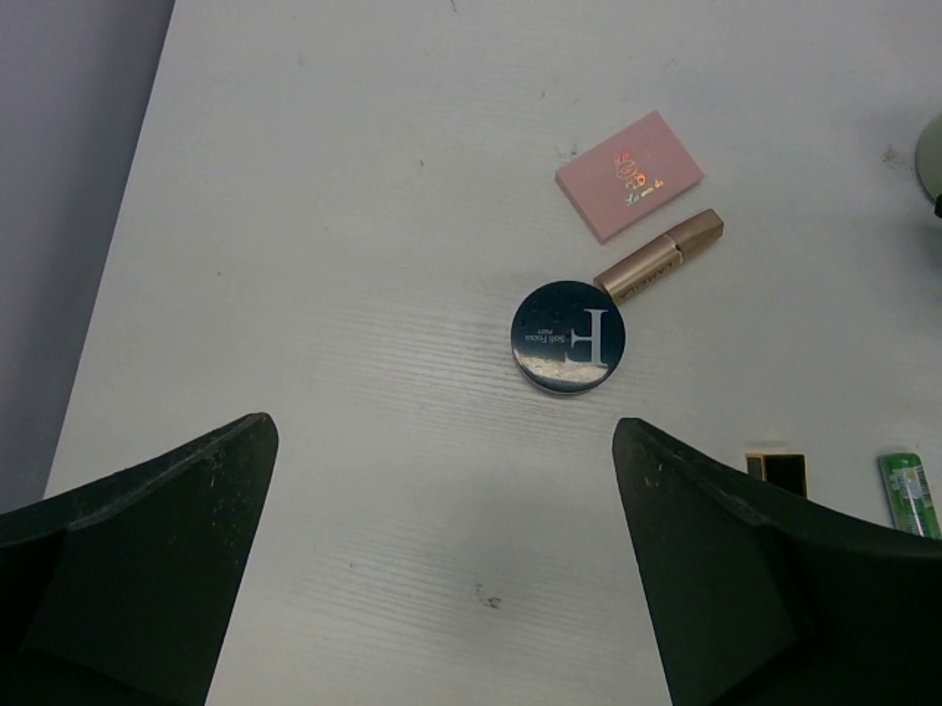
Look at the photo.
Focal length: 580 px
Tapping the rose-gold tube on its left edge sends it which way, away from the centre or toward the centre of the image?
away from the centre
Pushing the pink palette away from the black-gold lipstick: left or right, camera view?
left
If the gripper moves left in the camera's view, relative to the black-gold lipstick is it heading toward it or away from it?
away from it
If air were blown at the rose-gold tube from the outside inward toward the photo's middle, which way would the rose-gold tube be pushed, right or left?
left
